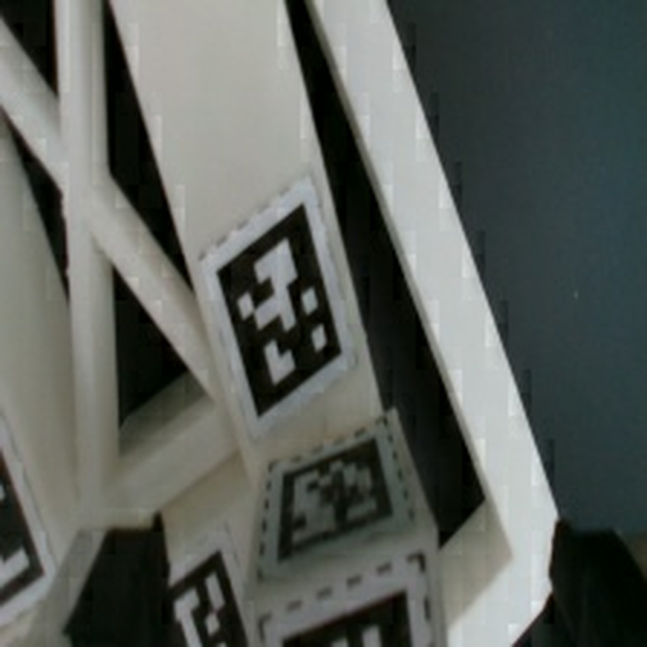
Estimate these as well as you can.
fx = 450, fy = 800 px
[INFO] the surface at [287, 504] camera depth: 8.5 cm
[INFO] the surface at [478, 197] range from camera: 19.6 cm
[INFO] the surface at [134, 394]/the surface at [223, 275] closer to camera: the surface at [223, 275]
[INFO] depth at the surface at [365, 452]: 9.0 cm
[INFO] camera depth of the surface at [593, 327]: 20.7 cm
[INFO] the surface at [457, 379] depth (from camera): 17.4 cm
